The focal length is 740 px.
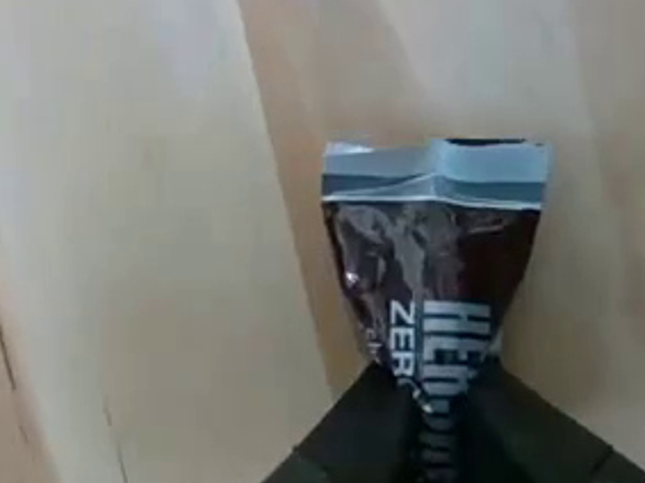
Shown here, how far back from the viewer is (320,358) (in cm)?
11.3

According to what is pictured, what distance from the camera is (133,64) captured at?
0.11m

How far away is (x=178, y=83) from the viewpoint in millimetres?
111

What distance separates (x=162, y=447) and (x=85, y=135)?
4.9 centimetres

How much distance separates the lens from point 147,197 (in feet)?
0.37

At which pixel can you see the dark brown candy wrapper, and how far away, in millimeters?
(438,288), 94 millimeters

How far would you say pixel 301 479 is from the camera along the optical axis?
0.07 m

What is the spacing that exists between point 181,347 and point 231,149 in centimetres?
3.1

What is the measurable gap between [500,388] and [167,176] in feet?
0.19

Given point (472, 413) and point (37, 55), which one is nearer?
point (472, 413)

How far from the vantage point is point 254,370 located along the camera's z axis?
0.11 m

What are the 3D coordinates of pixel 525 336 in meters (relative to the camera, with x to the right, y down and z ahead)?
(0.031, 0.014, 0.111)

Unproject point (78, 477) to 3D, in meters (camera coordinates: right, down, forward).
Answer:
(-0.038, 0.037, 0.116)

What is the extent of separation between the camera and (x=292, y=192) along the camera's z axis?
111 mm

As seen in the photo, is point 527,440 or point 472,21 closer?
point 527,440

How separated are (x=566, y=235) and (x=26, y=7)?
87 millimetres

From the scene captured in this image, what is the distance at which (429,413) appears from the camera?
93 millimetres
